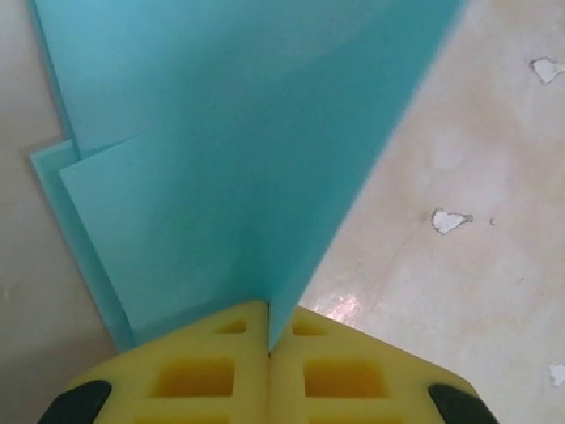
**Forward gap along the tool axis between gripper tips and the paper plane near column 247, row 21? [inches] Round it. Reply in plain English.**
Looking down the gripper's axis, the fingertips are behind the paper plane near column 247, row 21 by 1 in.

